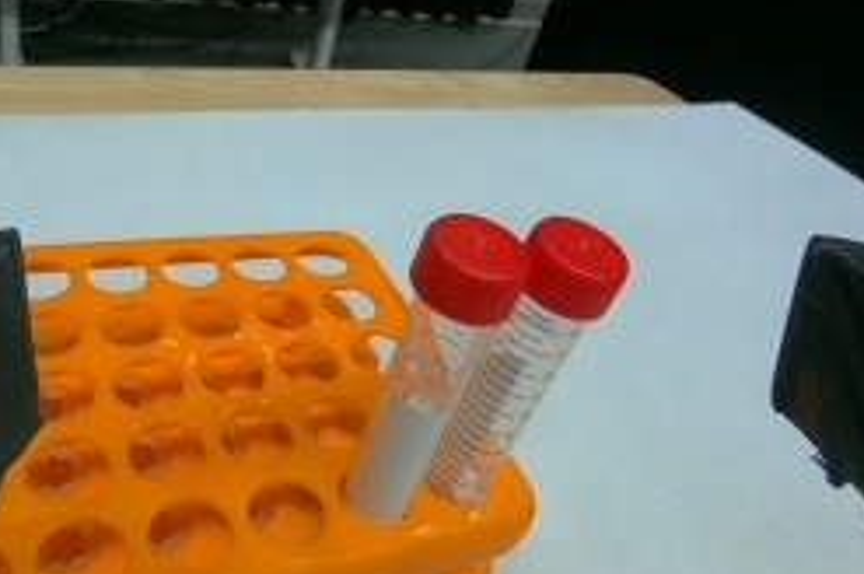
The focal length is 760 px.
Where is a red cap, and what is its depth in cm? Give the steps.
Pixel: (470, 271)
Opposite edges: (420, 244), (520, 294)
Span in the image = √((520 - 420)² + (294 - 244)²) = 112 px
Real span ≈ 2.0 cm
Depth = focal length · real span / span in the image = 760 · 2.0 / 112 = 13.6 cm
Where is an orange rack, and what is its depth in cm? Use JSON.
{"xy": [169, 537], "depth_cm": 16.7}
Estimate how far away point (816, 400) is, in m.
0.079
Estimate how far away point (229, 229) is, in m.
0.341
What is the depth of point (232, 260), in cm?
24.7
